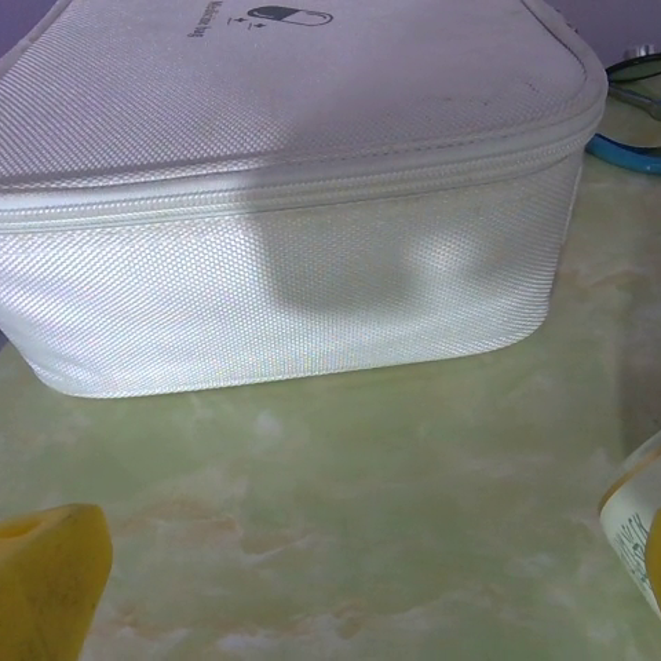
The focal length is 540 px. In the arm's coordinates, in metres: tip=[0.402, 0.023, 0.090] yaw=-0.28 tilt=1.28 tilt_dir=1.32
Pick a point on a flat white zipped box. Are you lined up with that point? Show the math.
Flat white zipped box: at (260, 207)
Spot straight below the gripper: (397, 625)
Offset right in the image: about -0.032 m
Offset up in the image: about 0.083 m
Image right, in the arm's axes = (cos(yaw), sin(yaw)) = (cos(-0.28), sin(-0.28)) = (0.961, -0.276)
Image up, in the arm's axes = (-sin(yaw), cos(yaw)) = (0.276, 0.961)
Move = offset right * image right + offset up * image up = -0.032 * (0.961, -0.276) + 0.083 * (0.276, 0.961) = (-0.008, 0.089) m
Goal = tip + move = (0.402, 0.023) + (-0.008, 0.089) = (0.394, 0.112) m
Distance to move = sqrt((-0.008)^2 + 0.089^2) = 0.089 m
Lined up (within 0.02 m)? 0.089 >= 0.02, so no
